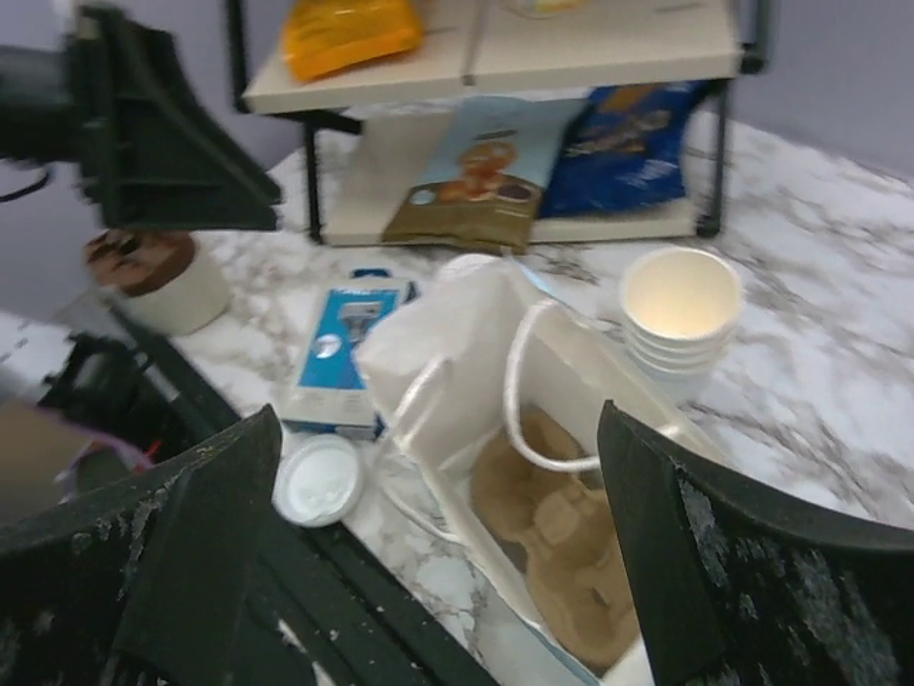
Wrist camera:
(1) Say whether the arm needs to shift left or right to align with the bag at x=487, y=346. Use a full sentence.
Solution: From the hand's current position, the bag at x=487, y=346 is to the right.
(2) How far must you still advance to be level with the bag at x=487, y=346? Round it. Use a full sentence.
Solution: For the fingertips to be even with the bag at x=487, y=346, the arm must advance 17 cm.
